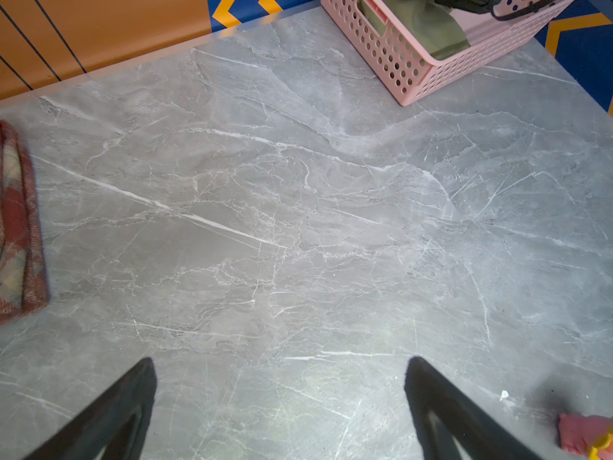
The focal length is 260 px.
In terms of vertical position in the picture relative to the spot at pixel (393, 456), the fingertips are further up.
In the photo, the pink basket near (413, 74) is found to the right of the gripper.
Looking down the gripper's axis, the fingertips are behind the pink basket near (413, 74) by 0.338 m.
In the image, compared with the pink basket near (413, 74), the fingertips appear lower.
